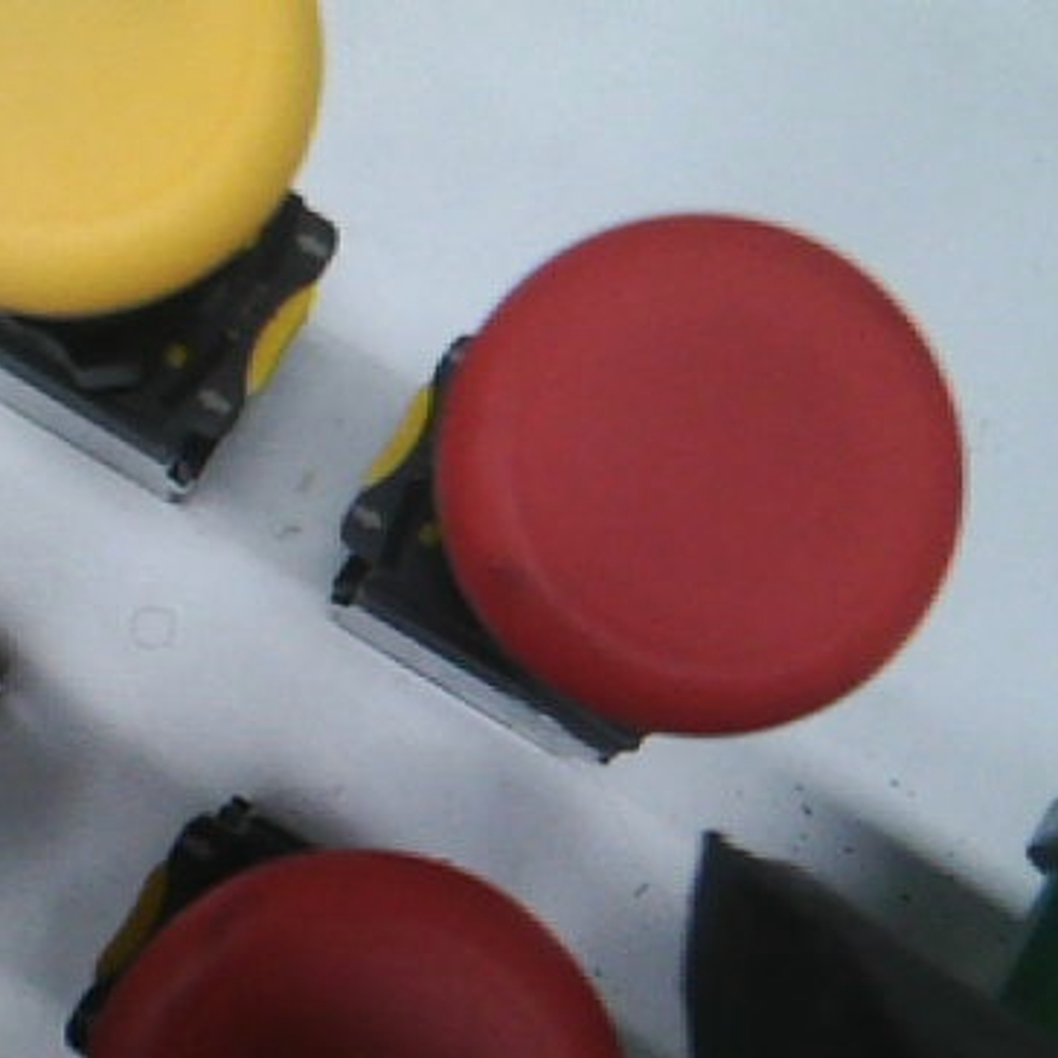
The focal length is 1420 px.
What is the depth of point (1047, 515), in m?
0.183
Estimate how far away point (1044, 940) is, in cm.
11.6
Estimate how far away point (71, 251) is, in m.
0.101
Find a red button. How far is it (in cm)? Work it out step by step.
Pixel: (704, 478)
Endpoints: (437, 473), (960, 473)
Size in the image = 960 - 437 = 523 px
Actual size ≈ 3.8 cm
Distance = focal length · actual size / size in the image = 1420 · 3.8 / 523 = 10.3 cm
